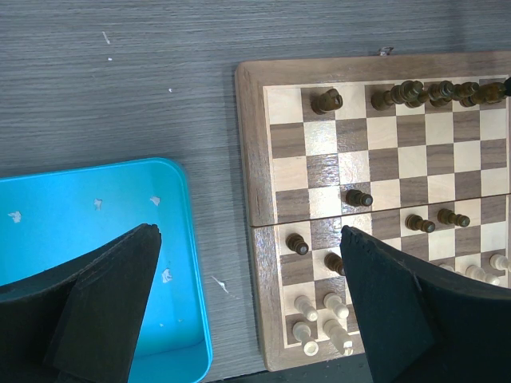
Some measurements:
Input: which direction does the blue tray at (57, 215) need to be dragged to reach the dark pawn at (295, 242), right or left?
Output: Right.
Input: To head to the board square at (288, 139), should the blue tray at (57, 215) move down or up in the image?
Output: Up.
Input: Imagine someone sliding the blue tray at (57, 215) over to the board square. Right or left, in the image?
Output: Right.
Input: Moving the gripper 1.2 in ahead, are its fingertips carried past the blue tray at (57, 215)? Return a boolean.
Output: False
